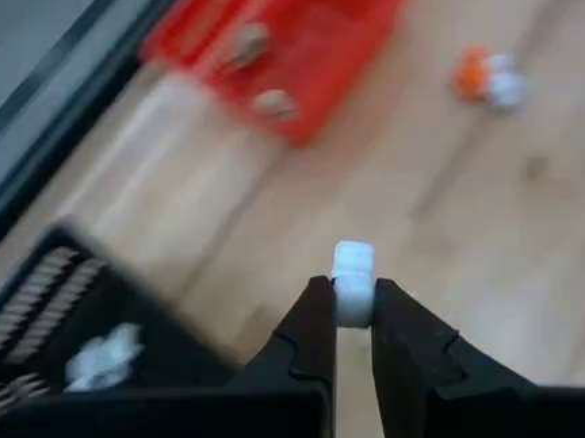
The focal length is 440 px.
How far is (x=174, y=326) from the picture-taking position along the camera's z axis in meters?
0.278

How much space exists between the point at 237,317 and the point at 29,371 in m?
0.139

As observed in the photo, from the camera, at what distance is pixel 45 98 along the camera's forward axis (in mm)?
1319

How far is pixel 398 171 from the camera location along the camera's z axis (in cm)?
27.7

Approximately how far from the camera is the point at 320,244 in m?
0.276

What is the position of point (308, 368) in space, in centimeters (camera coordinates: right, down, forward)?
(0.2, 2.2, 6.4)

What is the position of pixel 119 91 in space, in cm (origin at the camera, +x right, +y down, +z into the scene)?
(-12.9, -9.6, 33.5)

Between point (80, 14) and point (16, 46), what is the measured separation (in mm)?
226

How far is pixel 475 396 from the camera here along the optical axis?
5.2 cm

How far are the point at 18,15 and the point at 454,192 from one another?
165.2 centimetres

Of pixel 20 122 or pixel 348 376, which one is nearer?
pixel 348 376

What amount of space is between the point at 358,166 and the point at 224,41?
129 millimetres

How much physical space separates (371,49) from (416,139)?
0.210 feet

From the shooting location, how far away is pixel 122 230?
0.309 metres

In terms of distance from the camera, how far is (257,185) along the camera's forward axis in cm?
29.5

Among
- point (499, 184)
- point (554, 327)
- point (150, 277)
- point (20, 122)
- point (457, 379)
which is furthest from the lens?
point (20, 122)

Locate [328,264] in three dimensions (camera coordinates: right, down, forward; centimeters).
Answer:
(2.3, 2.8, 27.1)

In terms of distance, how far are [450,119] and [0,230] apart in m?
0.320

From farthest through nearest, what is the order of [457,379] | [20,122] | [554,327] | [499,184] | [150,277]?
[20,122], [150,277], [499,184], [554,327], [457,379]

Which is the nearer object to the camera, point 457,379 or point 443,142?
point 457,379

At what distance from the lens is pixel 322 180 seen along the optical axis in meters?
0.286

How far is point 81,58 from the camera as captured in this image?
4.387 feet

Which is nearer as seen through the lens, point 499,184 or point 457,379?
point 457,379
